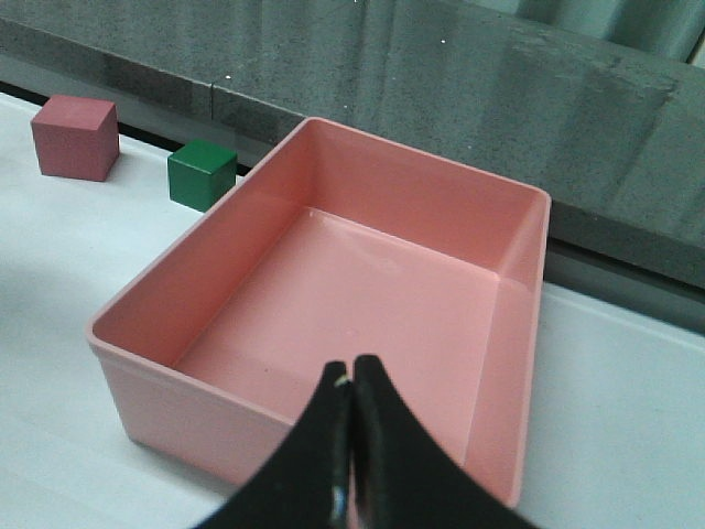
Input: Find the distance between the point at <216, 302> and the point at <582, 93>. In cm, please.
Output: 58.6
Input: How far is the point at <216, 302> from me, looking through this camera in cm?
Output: 43.3
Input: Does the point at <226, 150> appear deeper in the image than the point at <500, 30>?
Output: No.
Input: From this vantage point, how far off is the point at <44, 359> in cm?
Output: 38.8
